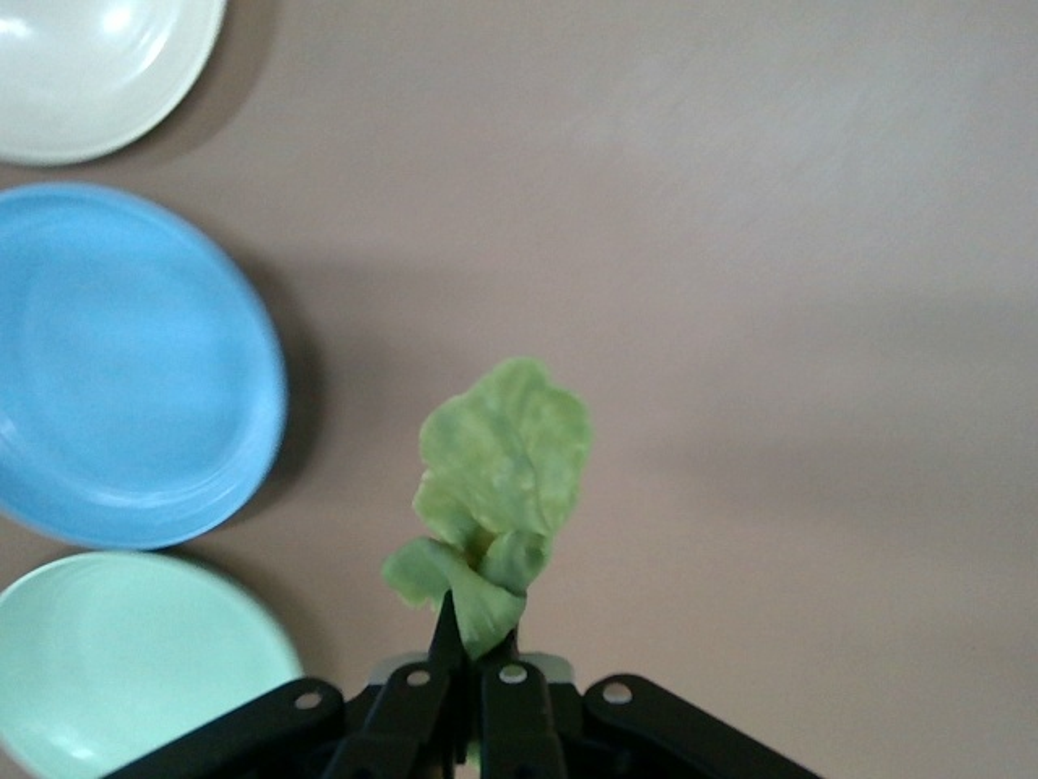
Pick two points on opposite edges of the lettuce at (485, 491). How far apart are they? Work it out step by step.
True span: about 6.3 cm
Edges: (431, 605), (545, 369)
Span in the image = sqrt((545 - 431)^2 + (605 - 369)^2) = 262 px
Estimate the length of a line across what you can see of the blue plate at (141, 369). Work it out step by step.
True span: about 19.3 cm
Edges: (143, 200), (143, 547)
Span in the image = 547 - 200 = 347 px
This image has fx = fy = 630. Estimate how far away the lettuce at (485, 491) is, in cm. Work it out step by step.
Depth = focal length * true span / span in the image = 630 * 6.3 / 262 = 15.1 cm
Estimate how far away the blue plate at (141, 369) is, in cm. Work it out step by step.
Depth = focal length * true span / span in the image = 630 * 19.3 / 347 = 35.0 cm
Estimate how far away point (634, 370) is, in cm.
35.2
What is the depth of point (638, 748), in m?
0.099
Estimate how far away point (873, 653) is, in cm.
40.4
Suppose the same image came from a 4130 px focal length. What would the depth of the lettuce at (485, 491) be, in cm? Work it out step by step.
Depth = focal length * true span / span in the image = 4130 * 6.3 / 262 = 99.3 cm
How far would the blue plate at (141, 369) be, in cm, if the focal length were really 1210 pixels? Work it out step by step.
Depth = focal length * true span / span in the image = 1210 * 19.3 / 347 = 67.3 cm
